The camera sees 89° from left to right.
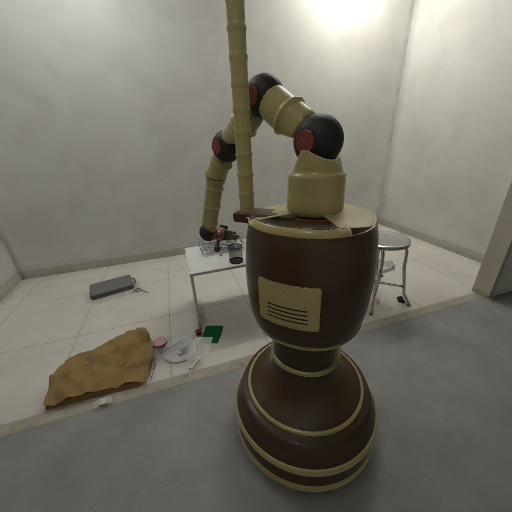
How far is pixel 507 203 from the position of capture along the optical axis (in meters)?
1.551

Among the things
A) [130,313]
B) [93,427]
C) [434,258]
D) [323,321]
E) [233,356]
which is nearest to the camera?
[323,321]

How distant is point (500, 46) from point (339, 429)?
274.8 cm

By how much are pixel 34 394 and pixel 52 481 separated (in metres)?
0.479

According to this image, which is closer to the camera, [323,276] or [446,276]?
[323,276]

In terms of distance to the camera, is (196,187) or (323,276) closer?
(323,276)

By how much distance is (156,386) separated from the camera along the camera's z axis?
1.219 metres

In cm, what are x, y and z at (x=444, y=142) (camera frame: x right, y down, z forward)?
(170.8, -102.9, 233.4)

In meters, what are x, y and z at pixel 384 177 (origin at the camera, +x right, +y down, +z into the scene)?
(1.514, -0.925, 3.034)

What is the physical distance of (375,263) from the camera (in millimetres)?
660

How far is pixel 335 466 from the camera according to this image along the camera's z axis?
2.593 feet

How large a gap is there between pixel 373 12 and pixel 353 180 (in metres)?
1.462

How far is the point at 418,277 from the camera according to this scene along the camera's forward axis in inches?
79.87

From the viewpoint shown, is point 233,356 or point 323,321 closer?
point 323,321

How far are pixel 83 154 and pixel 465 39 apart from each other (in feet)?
10.425

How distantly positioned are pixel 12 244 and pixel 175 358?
1891 millimetres

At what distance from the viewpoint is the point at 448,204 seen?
239.1 centimetres

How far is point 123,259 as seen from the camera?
2.458 m

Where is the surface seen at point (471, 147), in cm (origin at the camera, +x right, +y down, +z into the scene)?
(178.7, -90.0, 213.5)

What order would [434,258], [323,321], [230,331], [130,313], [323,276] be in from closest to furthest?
[323,276]
[323,321]
[230,331]
[130,313]
[434,258]

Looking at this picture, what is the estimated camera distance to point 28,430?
105.5 centimetres

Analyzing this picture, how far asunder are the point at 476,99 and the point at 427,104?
0.442m

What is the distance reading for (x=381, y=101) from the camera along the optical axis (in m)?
2.658
